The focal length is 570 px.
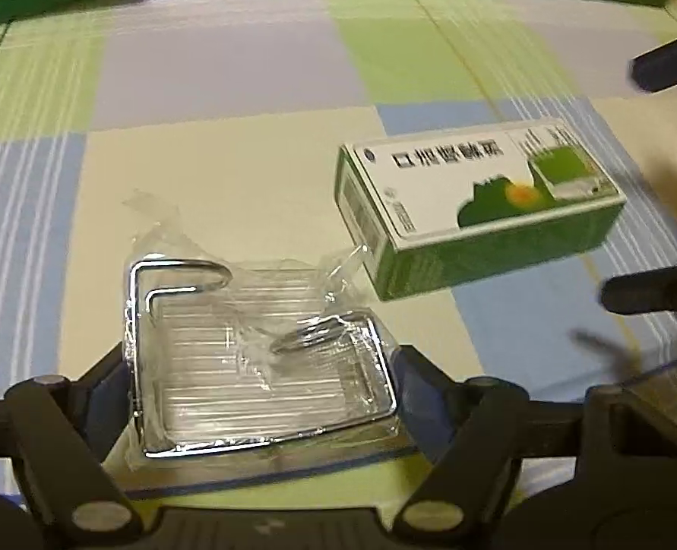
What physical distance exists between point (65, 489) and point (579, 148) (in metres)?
0.24

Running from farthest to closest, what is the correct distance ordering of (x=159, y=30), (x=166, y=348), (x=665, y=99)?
(x=665, y=99) > (x=159, y=30) > (x=166, y=348)

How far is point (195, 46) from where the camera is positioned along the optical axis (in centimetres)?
30.0

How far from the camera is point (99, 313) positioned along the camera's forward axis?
0.625ft

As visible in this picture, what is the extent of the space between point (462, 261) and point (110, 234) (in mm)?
137

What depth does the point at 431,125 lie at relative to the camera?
0.28 m

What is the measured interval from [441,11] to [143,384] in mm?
337

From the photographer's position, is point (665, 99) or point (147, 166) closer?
point (147, 166)

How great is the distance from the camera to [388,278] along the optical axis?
0.20m

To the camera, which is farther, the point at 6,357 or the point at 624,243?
the point at 624,243

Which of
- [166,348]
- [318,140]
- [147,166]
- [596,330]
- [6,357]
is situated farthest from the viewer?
[318,140]

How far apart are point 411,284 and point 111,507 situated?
0.16m

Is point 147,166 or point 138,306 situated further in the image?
point 147,166

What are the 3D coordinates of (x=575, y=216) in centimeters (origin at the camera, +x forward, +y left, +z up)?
(21.4, -9.6, 2.2)

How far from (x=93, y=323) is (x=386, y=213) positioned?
11.1cm

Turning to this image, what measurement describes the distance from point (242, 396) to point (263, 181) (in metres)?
0.13

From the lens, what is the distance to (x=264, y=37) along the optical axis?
0.32 meters

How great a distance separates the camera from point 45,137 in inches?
9.46

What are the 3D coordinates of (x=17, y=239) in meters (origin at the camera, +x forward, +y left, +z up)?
(0.203, 0.129, 0.012)

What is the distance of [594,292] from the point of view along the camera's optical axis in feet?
0.74

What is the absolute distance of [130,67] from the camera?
0.926 ft

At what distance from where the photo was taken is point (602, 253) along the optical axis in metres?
0.24

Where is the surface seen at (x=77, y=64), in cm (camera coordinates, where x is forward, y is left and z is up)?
(27.8, 14.5, 11.7)
